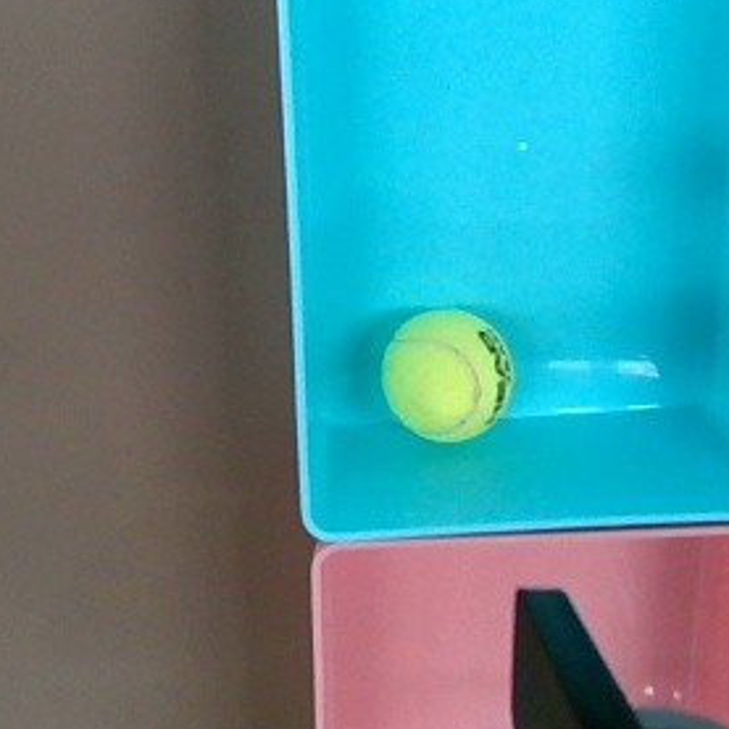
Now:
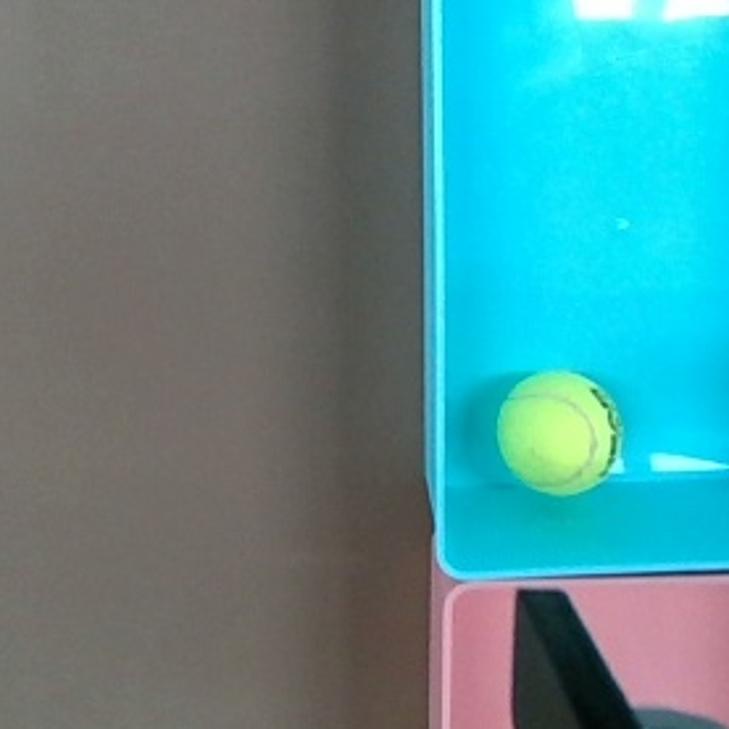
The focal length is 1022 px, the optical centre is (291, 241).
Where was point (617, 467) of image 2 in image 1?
[507, 410]
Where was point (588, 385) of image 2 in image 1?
[476, 326]
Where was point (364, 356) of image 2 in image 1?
[240, 294]
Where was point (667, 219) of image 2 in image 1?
[570, 139]
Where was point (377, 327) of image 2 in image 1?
[253, 263]
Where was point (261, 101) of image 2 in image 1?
[112, 18]
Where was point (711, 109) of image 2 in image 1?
[622, 14]
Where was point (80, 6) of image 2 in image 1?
out of view
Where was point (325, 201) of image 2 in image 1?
[189, 128]
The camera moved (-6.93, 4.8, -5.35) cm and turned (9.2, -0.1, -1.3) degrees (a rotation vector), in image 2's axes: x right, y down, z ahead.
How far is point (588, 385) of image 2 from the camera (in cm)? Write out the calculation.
In image 1: (476, 326)
Lens distortion: small
Without the rotation = (476, 326) rotated by (-9.2, 0.1, 1.3) degrees = (479, 499)
Shift in y = 499 − 385 = 114 px
Pixels from centre = 499 − 241 = 258 px
Depth = (focal length × move down − pixels from centre × move ahead) / shift = (1022 × 4.8 − 258 × (-5.35)) / 114 = (4905.6 − (-1380.3)) / 114 = 6285.9 / 114 = 55.1 cm
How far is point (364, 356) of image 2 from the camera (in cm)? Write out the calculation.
In image 1: (240, 294)
Lens distortion: small
Without the rotation = (240, 294) rotated by (-9.2, 0.1, 1.3) degrees = (238, 460)
Shift in x = 238 − 364 = -126 px
Pixels from centre = 238 − 291 = -53 px
Depth = (focal length × move right − pixels from centre × move ahead) / shift = (1022 × (-6.93) − (-53) × (-5.35)) / (-126) = (-7082.46 − 283.55) / (-126) = -7366.01 / (-126) = 58.5 cm
